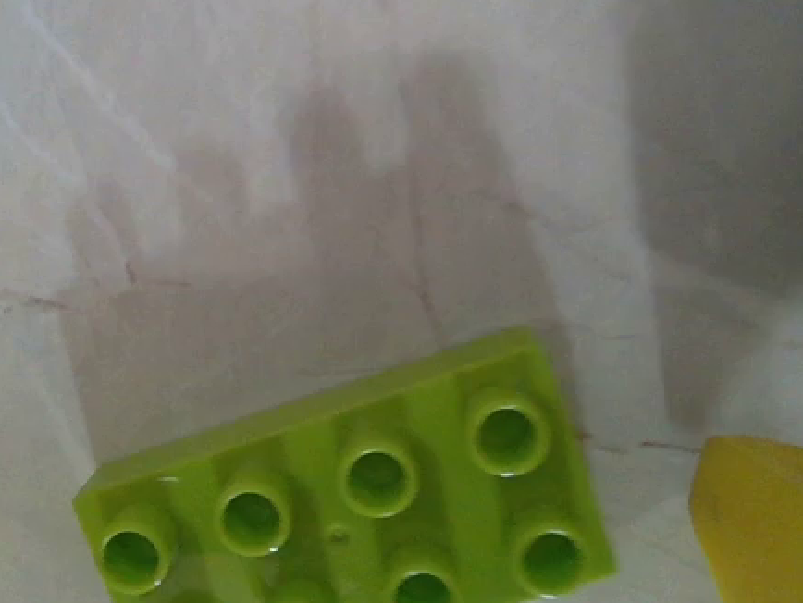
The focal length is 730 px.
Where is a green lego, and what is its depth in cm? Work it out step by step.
Location: (415, 498)
Edges: (114, 602), (577, 448)
Span in pixels = √((577 - 114)² + (602 - 448)²) = 488 px
True span ≈ 6.1 cm
Depth = focal length × true span / span in pixels = 730 × 6.1 / 488 = 9.1 cm
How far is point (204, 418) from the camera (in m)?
0.101
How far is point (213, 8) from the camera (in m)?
0.095
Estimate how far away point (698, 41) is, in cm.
9.1
